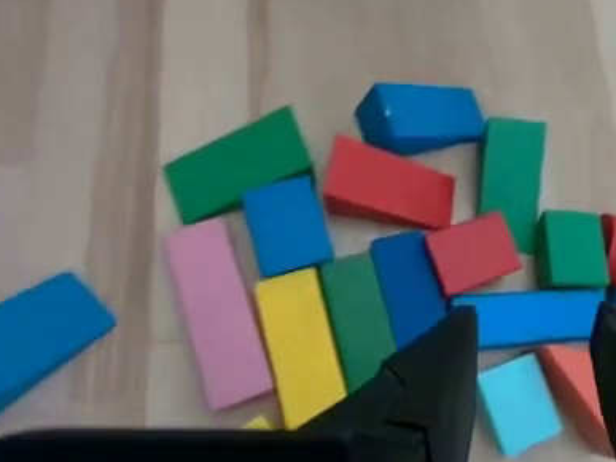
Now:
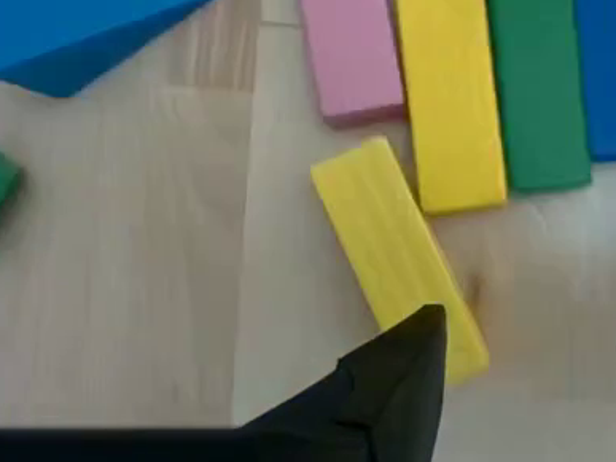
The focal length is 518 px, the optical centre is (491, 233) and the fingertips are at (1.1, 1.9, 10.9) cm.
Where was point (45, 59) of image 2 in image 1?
out of view
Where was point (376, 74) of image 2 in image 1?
[249, 367]
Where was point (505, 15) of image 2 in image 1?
[340, 316]
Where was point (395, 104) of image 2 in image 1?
[265, 390]
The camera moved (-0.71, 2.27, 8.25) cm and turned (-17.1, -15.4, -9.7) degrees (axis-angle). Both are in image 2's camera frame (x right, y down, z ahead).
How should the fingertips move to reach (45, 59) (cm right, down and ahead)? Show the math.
In image 1: out of view, so can't triangulate
Depth ≈ 14.1 cm
Right of the camera ≈ -12.3 cm
Down from the camera ≈ -4.8 cm
Offset = (right, down, depth) − fingertips = (-12.3, -4.8, 14.1) − (1.1, 1.9, 10.9) = (-13.4, -6.7, 3.2) cm
Would closing now pinch that exact spot? no
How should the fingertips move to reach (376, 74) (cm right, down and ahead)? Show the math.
In image 1: (249, 367)
Lens distortion: small
Without the rotation = (249, 367) rotated by (17.1, 15.4, 9.7) degrees = (402, 178)
Shift in y = 178 − 74 = 104 px
Pixels from centre = 178 − 233 = -55 px
Depth = (focal length × move down − pixels from centre × move ahead) ÷ shift = (518 × 2.27 − (-55) × 8.25) ÷ 104 = (1175.86 − (-453.75)) ÷ 104 = 1629.61 ÷ 104 = 15.7 cm
Right of the camera = (x − centre x) × depth ÷ focal length = (376 − 491) × 15.7 ÷ 518 = -3.5 cm
Down from the camera = (y − centre y) × depth ÷ focal length = (74 − 233) × 15.7 ÷ 518 = -4.8 cm
Offset = (right, down, depth) − fingertips = (-3.5, -4.8, 15.7) − (1.1, 1.9, 10.9) = (-4.6, -6.7, 4.8) cm
Would closing now pinch that exact spot? no
